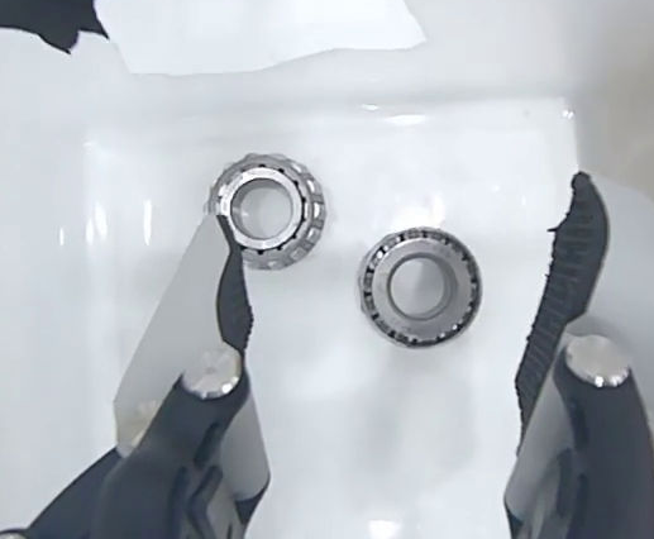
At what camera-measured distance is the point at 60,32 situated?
0.439 ft

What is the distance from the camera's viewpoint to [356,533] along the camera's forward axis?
0.680ft

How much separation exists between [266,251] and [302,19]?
0.254 feet

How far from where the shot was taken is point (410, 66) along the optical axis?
172 mm

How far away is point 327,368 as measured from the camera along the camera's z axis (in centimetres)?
20.6

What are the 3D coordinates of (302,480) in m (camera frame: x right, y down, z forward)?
(-0.008, 0.069, 0.208)

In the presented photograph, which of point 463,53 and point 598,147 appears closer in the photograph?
point 463,53

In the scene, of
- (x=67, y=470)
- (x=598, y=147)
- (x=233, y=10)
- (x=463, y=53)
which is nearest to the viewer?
(x=233, y=10)

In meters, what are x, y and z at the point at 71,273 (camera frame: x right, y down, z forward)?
(-0.084, 0.001, 0.208)

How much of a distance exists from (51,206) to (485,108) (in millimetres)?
148

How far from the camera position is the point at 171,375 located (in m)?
0.094

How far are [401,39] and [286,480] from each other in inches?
5.67

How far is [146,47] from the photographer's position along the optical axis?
0.148m

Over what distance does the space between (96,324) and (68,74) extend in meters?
0.084

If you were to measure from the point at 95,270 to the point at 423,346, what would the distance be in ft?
0.362

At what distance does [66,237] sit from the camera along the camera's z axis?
0.207 m

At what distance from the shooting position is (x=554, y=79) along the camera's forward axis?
185mm

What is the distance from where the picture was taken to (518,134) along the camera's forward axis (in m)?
0.198

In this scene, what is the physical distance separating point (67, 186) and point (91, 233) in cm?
1.7

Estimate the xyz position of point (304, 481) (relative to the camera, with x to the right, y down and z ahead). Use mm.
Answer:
(-8, 70, 208)

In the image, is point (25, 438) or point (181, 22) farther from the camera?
point (25, 438)

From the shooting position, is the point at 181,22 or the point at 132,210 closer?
the point at 181,22

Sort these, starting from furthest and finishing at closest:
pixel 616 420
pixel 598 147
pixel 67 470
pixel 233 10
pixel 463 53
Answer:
1. pixel 67 470
2. pixel 598 147
3. pixel 463 53
4. pixel 233 10
5. pixel 616 420
